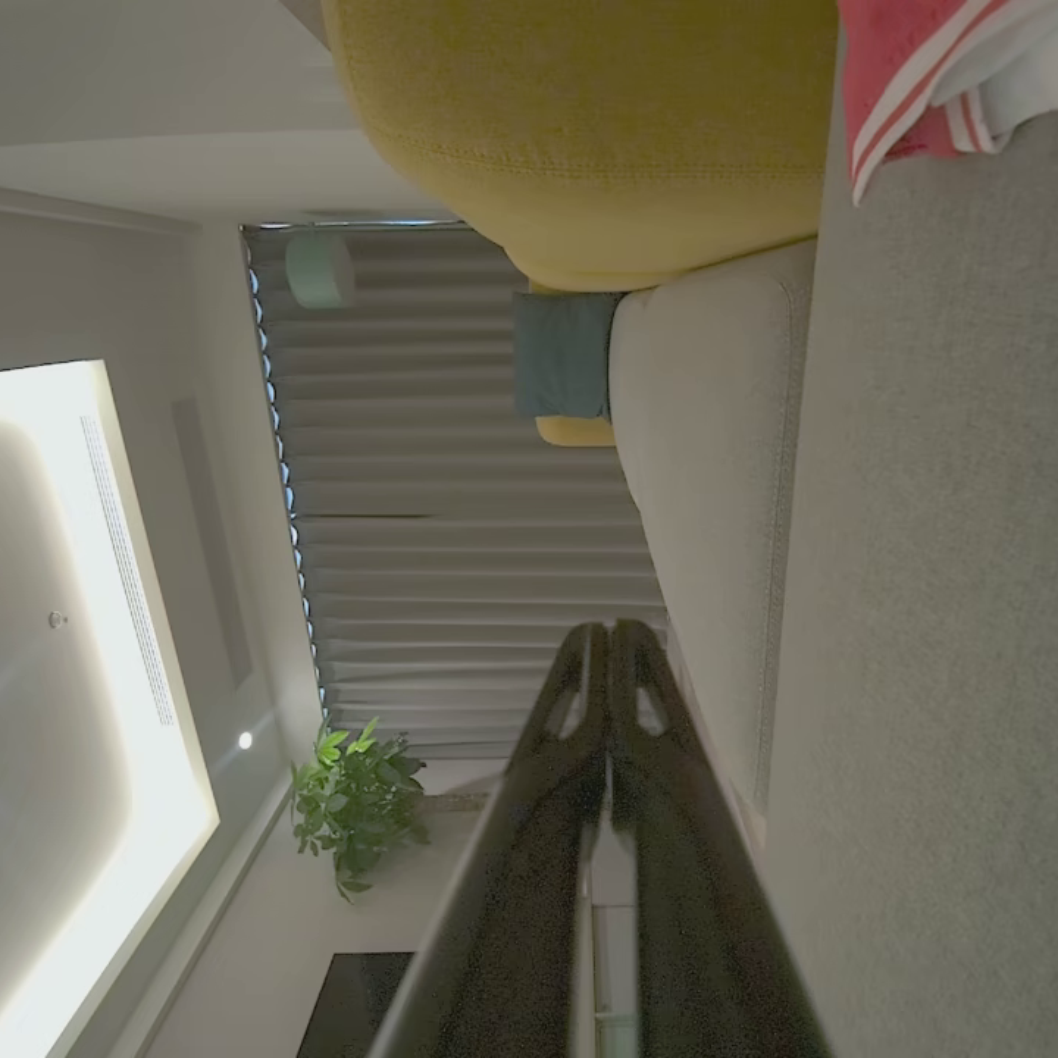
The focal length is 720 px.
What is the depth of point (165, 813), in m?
3.366
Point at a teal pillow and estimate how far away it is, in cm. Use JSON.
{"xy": [560, 321], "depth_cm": 273.2}
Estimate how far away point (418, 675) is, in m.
4.315
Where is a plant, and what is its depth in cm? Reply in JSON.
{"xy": [357, 788], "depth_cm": 358.1}
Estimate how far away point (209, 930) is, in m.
3.271
